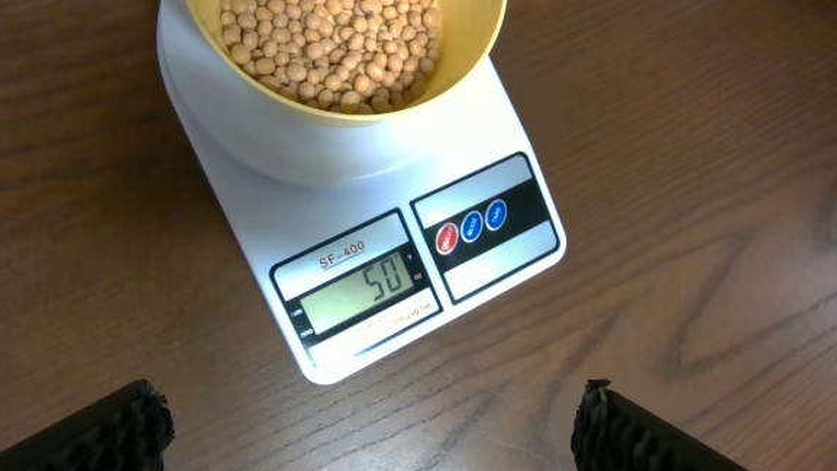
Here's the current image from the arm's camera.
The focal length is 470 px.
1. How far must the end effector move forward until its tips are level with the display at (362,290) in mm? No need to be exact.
121 mm
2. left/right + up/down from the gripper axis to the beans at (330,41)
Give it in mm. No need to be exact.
Left: 20 mm and up: 64 mm
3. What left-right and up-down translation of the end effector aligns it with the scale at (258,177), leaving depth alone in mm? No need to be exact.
Left: 54 mm and up: 8 mm
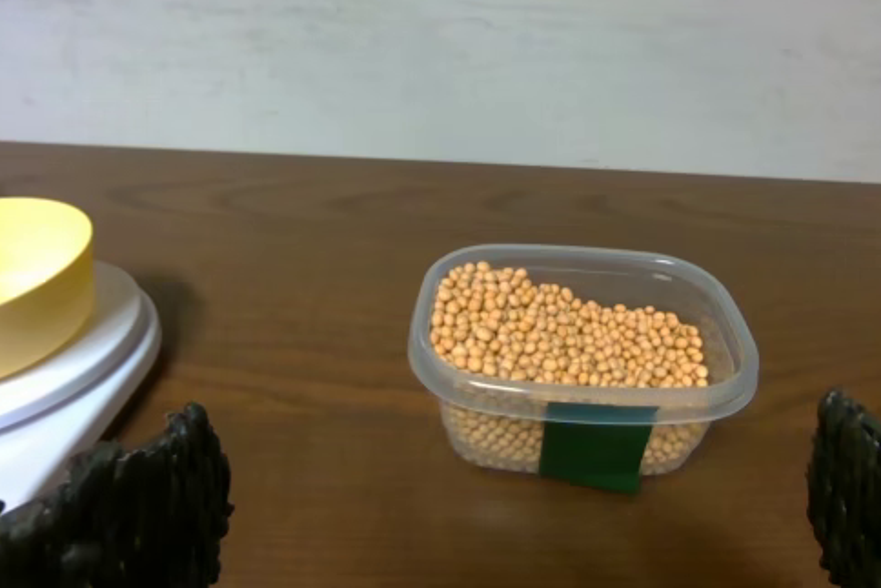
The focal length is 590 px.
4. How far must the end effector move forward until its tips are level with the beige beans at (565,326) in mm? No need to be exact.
193 mm
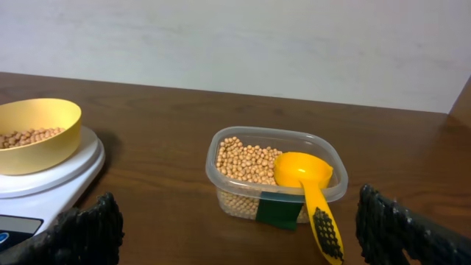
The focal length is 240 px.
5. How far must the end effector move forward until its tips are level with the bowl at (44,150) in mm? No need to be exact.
153 mm
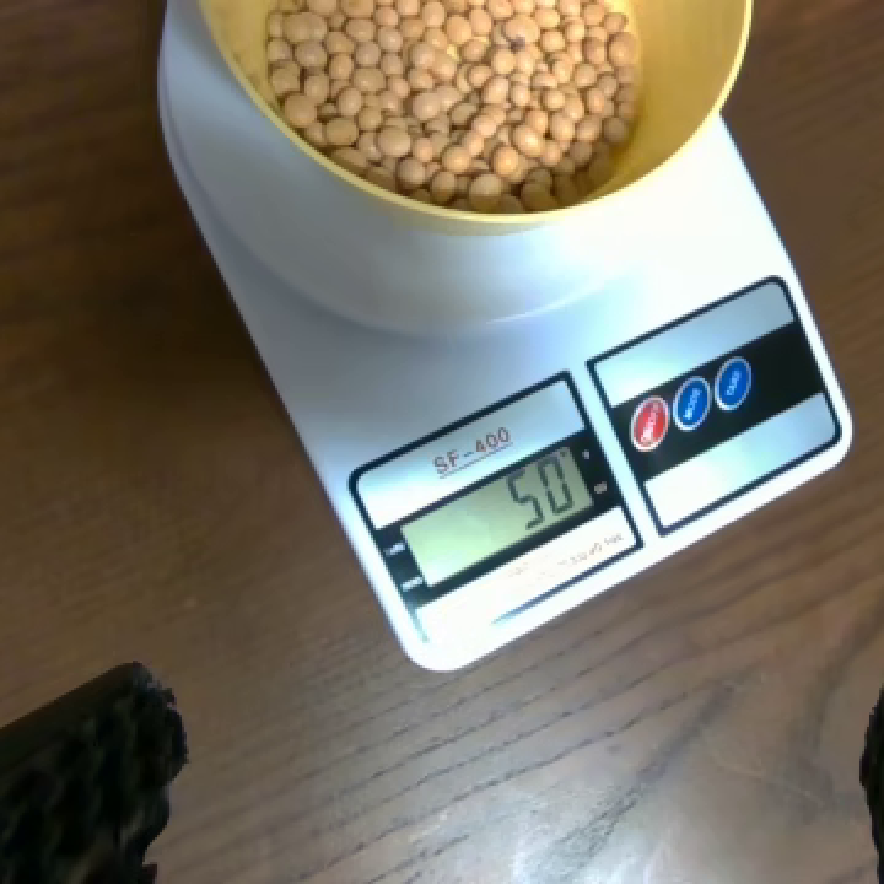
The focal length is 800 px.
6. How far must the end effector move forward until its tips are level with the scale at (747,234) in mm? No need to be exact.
173 mm
